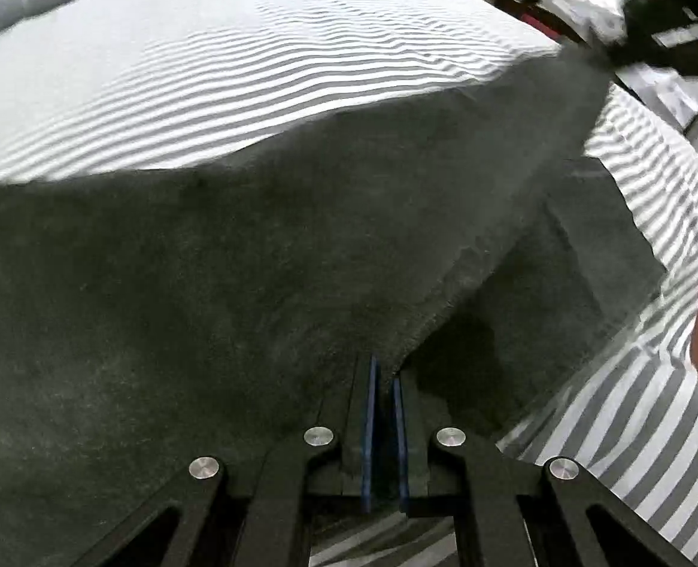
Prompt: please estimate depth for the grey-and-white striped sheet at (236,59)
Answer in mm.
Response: 298 mm

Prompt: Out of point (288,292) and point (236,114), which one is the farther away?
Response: point (236,114)

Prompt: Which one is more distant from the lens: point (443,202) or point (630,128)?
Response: point (630,128)

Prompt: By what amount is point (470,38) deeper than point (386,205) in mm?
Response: 266 mm

